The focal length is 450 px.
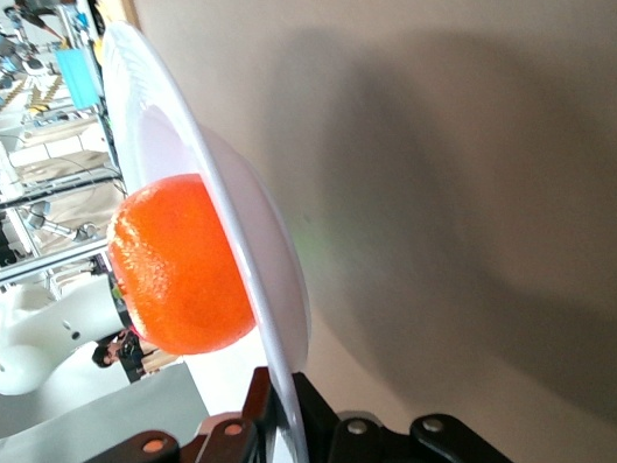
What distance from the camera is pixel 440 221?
7.45 inches

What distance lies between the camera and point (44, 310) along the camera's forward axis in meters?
0.79

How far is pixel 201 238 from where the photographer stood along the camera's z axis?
6.18 inches

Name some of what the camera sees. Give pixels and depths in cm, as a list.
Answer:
- orange [180,266]: 15.4 cm

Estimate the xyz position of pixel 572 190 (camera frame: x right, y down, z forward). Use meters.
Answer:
(0.077, -0.012, 0.129)

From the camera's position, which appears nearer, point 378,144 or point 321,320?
point 378,144

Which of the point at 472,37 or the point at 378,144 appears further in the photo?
the point at 378,144

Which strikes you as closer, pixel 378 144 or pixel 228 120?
pixel 378 144

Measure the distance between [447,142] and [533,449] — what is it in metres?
0.13

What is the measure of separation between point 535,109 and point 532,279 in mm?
58

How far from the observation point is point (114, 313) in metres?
0.82

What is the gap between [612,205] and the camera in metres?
0.12

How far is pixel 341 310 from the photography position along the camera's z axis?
1.067ft

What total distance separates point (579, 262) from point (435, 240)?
6.9 centimetres

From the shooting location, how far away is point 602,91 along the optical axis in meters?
0.11

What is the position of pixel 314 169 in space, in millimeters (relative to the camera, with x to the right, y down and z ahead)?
(4, -40, 289)

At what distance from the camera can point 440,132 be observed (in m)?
0.17

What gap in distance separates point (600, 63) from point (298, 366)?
122 mm
